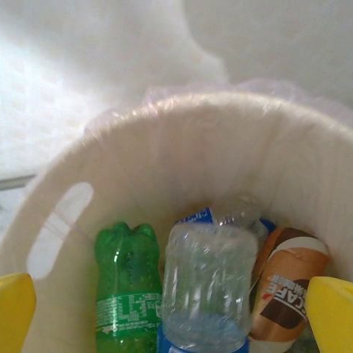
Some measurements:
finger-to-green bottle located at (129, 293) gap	160 mm
